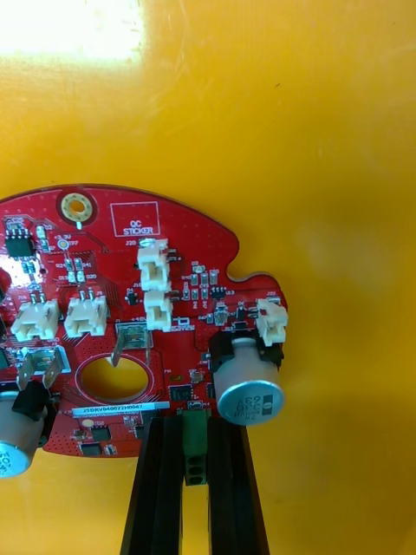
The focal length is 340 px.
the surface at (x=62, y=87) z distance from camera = 74 mm
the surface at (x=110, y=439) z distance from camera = 106 mm
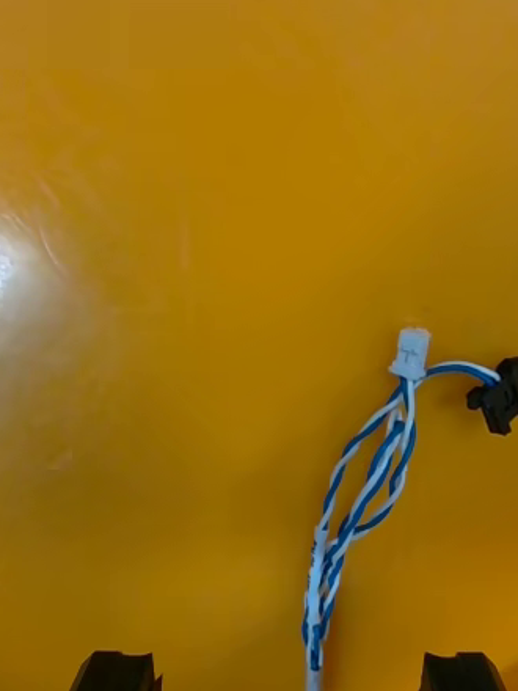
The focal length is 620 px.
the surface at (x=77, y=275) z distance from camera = 113 mm
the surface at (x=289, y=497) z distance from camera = 127 mm
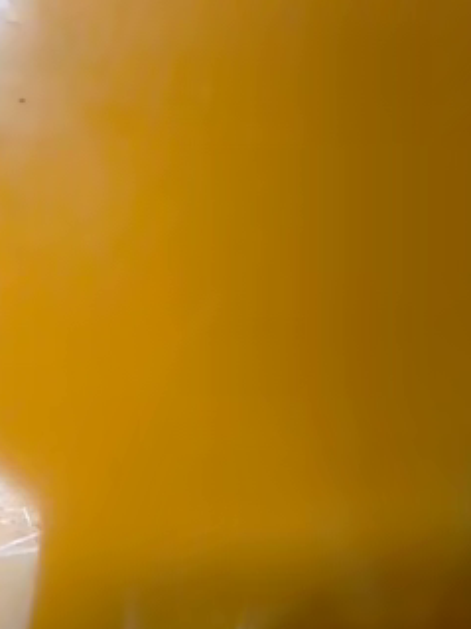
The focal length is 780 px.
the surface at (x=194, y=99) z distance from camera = 75 mm
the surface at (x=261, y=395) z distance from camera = 86 mm
